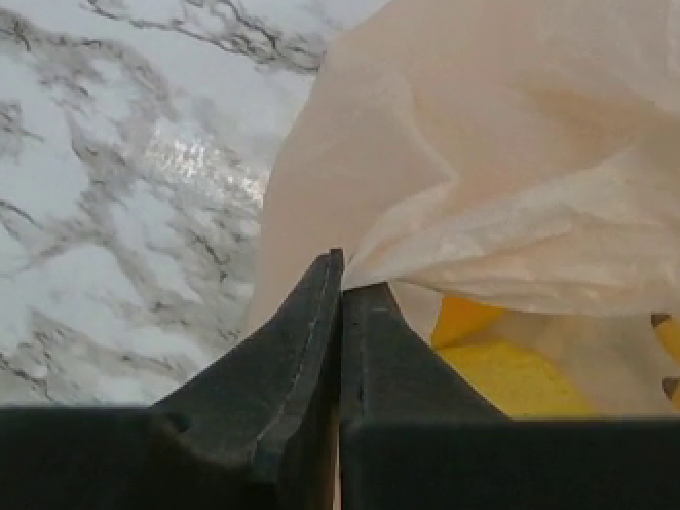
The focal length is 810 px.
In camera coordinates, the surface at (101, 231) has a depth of 12.1 in.
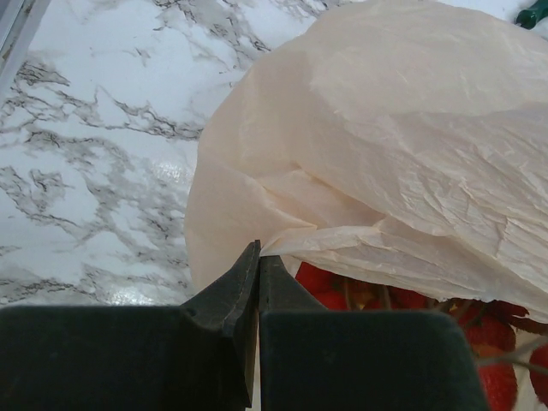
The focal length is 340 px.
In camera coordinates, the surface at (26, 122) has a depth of 10.8 in.
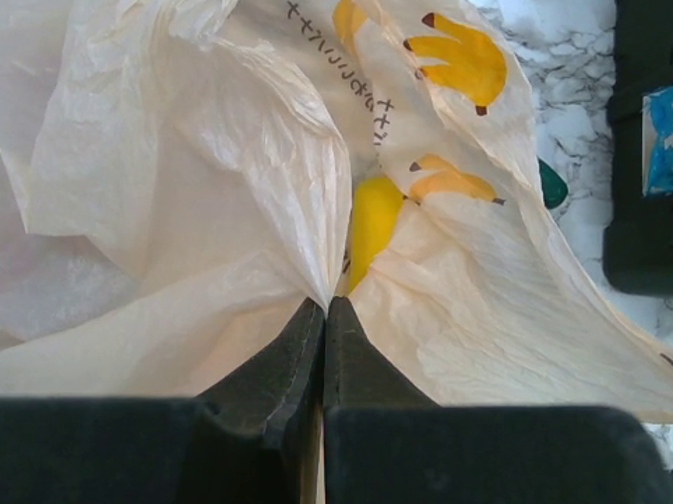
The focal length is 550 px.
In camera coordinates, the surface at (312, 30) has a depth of 11.6 in.
